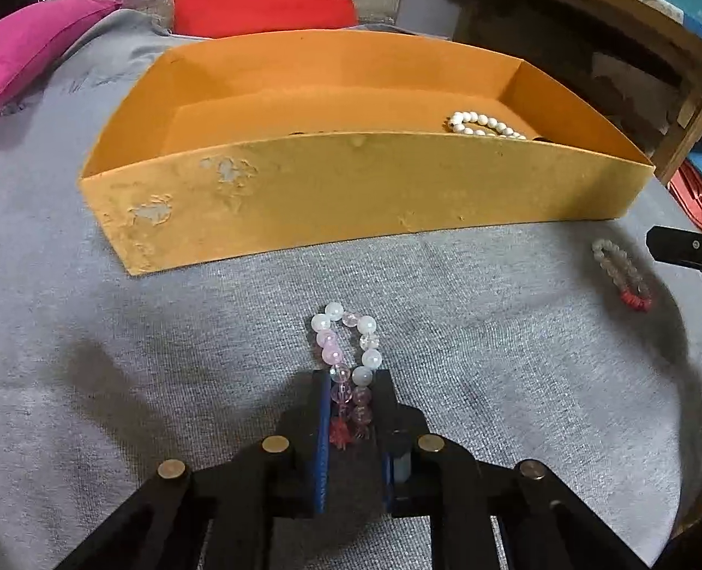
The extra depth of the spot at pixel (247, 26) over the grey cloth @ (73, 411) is 38.9 cm.
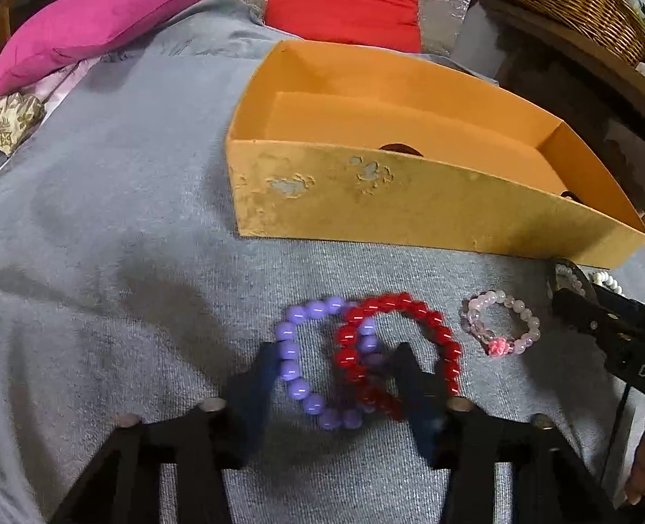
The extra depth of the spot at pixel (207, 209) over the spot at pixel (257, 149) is 6.2 cm.
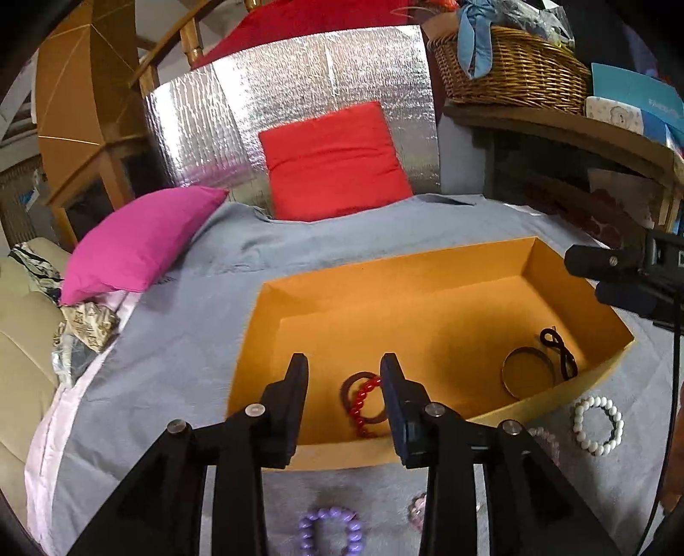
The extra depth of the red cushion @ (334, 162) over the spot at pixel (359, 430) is 49.4 cm.
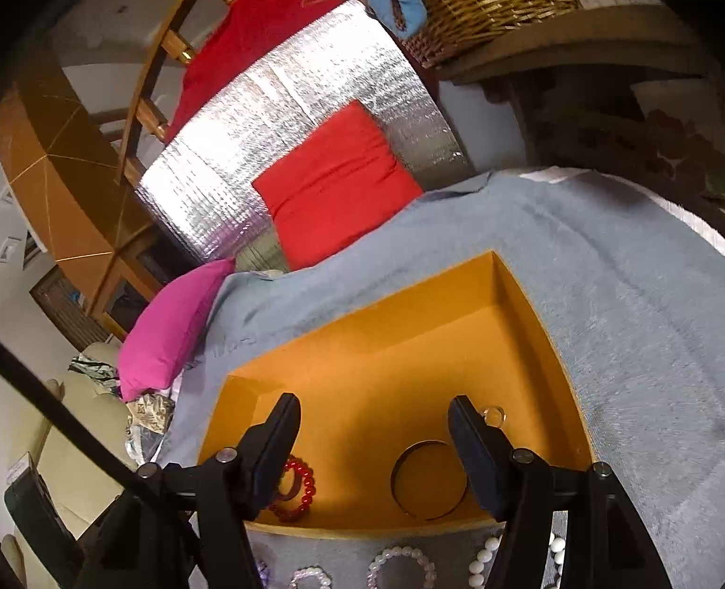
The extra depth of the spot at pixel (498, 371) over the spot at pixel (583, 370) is 4.6 cm.
